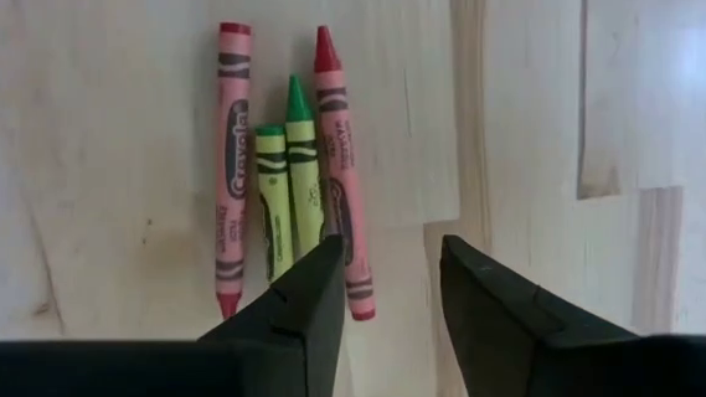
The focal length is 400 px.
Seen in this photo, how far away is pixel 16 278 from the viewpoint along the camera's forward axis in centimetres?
12.4

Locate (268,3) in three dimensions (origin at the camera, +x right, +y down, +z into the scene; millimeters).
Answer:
(-24, -56, 114)

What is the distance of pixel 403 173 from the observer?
0.430 ft

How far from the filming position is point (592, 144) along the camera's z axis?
0.137m

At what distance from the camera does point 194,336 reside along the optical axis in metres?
0.136

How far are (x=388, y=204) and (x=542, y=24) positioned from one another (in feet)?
0.247

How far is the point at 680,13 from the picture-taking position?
130mm

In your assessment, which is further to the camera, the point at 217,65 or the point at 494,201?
the point at 494,201

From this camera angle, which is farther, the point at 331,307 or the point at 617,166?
the point at 617,166

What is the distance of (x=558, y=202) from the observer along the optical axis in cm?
14.1

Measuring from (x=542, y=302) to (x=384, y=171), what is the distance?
0.229 feet

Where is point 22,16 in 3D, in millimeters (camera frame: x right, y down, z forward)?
(-88, -49, 108)

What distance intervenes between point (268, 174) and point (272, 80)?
0.028 meters

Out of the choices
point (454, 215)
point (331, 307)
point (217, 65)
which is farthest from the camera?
point (454, 215)

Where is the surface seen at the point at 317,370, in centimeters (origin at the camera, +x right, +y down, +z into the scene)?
(-0.6, 2.8, 6.6)

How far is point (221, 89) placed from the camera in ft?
0.373

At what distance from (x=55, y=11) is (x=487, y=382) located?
14.0 cm

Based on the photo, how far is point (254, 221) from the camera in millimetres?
128

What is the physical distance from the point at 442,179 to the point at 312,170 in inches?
1.71

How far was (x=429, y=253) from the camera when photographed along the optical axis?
139mm

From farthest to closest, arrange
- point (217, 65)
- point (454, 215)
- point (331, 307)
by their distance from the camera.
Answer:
point (454, 215), point (217, 65), point (331, 307)

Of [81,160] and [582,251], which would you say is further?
[582,251]
